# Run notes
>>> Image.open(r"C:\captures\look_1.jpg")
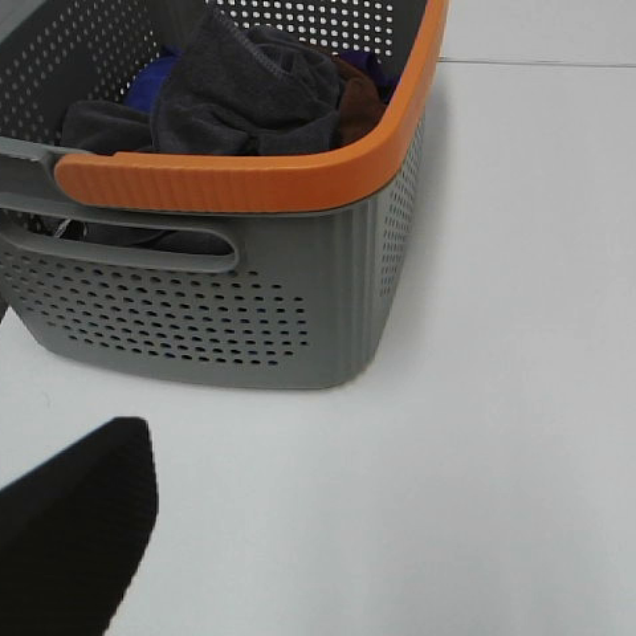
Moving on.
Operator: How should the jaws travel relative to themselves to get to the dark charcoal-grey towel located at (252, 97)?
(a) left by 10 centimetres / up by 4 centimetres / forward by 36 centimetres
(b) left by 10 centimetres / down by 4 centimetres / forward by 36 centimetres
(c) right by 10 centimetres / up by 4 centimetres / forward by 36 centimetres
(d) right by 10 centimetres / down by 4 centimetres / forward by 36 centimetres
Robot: (a) left by 10 centimetres / up by 4 centimetres / forward by 36 centimetres
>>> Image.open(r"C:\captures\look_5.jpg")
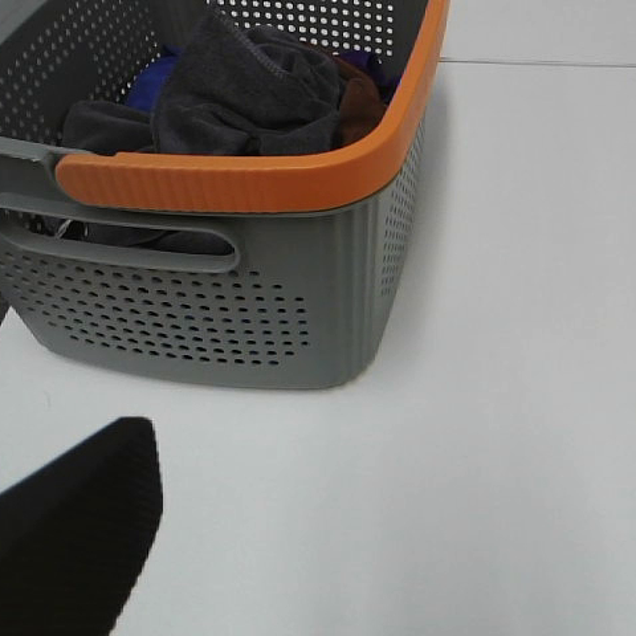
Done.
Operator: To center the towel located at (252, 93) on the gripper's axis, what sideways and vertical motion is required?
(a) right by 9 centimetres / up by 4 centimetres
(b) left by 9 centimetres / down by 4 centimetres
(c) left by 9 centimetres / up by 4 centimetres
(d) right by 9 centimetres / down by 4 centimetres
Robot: (c) left by 9 centimetres / up by 4 centimetres
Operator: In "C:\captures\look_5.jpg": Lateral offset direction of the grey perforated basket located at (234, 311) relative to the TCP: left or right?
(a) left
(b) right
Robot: (a) left
